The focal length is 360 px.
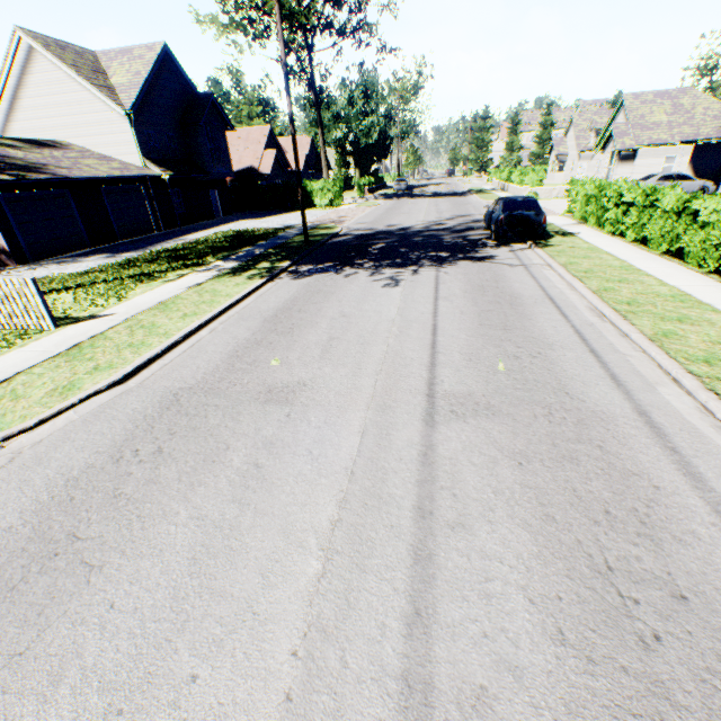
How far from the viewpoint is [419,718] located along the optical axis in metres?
2.21

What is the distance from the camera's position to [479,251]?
13.7 meters

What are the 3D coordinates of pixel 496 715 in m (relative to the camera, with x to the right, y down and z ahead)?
(0.83, 2.17, 2.20)

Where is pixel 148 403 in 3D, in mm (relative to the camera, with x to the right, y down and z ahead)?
(-3272, 668, 5555)

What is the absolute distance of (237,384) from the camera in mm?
5953

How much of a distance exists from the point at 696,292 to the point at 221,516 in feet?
34.9

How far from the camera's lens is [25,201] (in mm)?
16781

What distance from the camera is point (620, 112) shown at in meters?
35.1

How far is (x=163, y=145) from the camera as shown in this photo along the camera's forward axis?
82.1 ft

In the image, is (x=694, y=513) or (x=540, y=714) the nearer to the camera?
(x=540, y=714)

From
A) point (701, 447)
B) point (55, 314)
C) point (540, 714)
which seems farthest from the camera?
point (55, 314)

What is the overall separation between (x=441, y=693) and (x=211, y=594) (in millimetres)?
1864

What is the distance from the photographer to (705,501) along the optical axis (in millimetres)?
3439

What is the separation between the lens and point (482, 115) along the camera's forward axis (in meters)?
69.0

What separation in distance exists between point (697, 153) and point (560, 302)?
2888 centimetres

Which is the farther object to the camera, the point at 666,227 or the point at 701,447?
the point at 666,227

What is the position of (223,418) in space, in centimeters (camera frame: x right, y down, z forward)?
(-194, 82, 511)

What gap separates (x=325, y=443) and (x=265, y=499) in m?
1.01

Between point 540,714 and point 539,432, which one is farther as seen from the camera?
point 539,432

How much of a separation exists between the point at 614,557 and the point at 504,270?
9.52m

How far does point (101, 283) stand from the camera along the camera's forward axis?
1259 cm

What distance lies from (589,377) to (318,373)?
14.0ft

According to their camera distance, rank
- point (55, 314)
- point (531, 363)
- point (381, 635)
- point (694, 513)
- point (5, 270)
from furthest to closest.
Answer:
point (5, 270), point (55, 314), point (531, 363), point (694, 513), point (381, 635)
